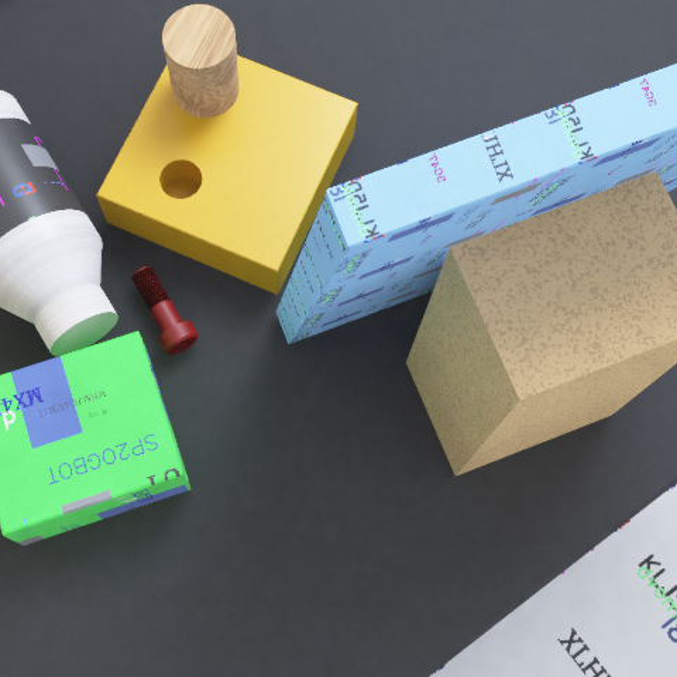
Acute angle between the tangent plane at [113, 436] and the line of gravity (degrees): 90
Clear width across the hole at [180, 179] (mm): 17
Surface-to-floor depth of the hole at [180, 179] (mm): 18
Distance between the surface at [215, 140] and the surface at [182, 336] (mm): 82
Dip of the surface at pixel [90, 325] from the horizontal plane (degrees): 89
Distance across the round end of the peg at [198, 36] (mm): 28
